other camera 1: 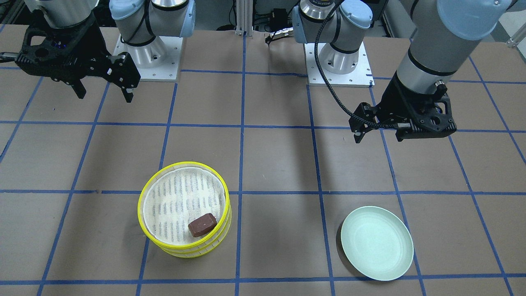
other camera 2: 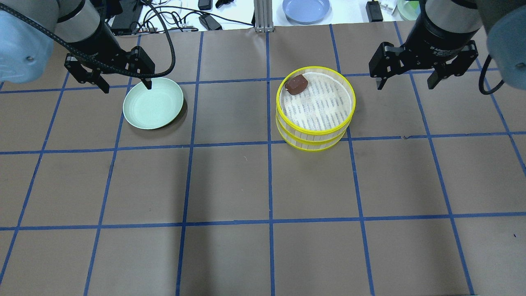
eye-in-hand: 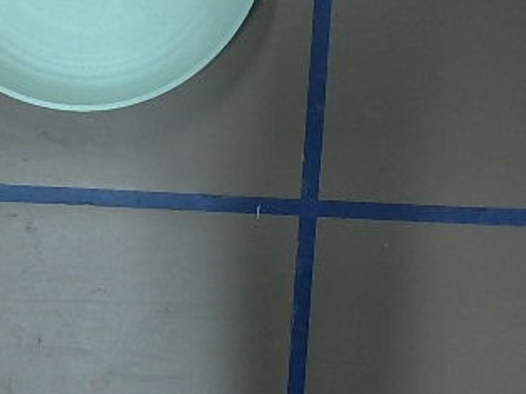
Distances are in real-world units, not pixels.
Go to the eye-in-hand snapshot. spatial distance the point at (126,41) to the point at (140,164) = 0.071 m.
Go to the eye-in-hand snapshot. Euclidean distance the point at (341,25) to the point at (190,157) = 0.113 m.
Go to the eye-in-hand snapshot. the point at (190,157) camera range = 0.442 m.
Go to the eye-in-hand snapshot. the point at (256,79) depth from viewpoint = 0.438 m.
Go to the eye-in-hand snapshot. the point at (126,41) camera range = 0.426 m.
